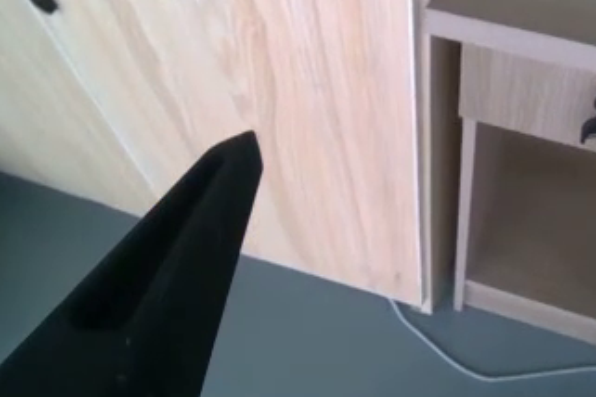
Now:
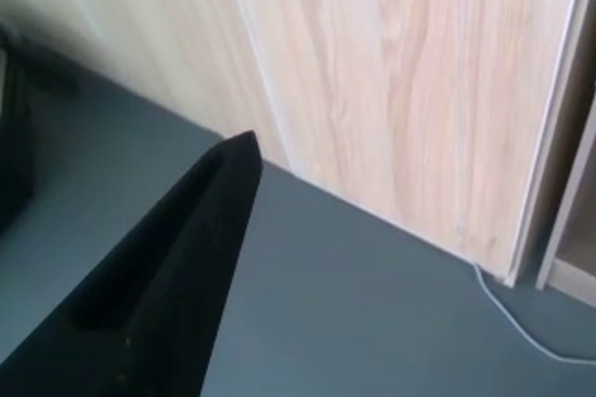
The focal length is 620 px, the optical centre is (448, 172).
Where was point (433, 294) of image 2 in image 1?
[351, 334]
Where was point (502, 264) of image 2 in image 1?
[413, 294]
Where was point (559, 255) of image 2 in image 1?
[469, 277]
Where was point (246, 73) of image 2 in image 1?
[104, 141]
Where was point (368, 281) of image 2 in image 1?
[281, 332]
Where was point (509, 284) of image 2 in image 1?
[427, 311]
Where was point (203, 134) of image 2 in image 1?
[83, 202]
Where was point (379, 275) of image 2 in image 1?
[292, 324]
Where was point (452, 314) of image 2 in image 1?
[372, 352]
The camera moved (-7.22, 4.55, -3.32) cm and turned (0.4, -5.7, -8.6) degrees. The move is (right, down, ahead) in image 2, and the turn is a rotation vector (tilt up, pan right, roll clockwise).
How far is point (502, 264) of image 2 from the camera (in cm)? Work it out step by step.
Match in image 1: (413, 294)
Lens distortion: small
With the camera's turn undone = (413, 294) rotated by (-0.4, 5.7, 8.6) degrees = (456, 296)
Shift in x = 456 - 502 = -46 px
Pixels from centre = 456 - 448 = 8 px
Depth = (focal length * move right - pixels from centre * move ahead) / shift = (620 * (-7.22) - 8 * (-3.32)) / (-46) = (-4476.4 - (-26.56)) / (-46) = -4449.84 / (-46) = 96.7 cm
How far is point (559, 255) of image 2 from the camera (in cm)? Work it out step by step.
Match in image 1: (469, 277)
Lens distortion: small
With the camera's turn undone = (469, 277) rotated by (-0.4, 5.7, 8.6) degrees = (515, 289)
Shift in x = 515 - 559 = -44 px
Pixels from centre = 515 - 448 = 67 px
Depth = (focal length * move right - pixels from centre * move ahead) / shift = (620 * (-7.22) - 67 * (-3.32)) / (-44) = (-4476.4 - (-222.44)) / (-44) = -4253.96 / (-44) = 96.7 cm
